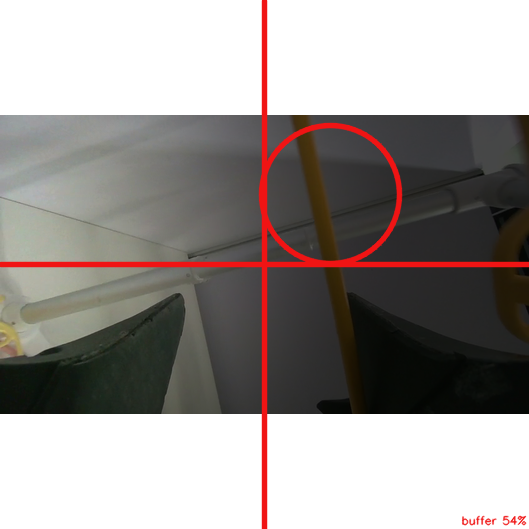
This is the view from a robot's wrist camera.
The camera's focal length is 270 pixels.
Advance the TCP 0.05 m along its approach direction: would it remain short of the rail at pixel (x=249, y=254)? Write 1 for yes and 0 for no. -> 1
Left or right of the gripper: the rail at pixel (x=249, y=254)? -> left
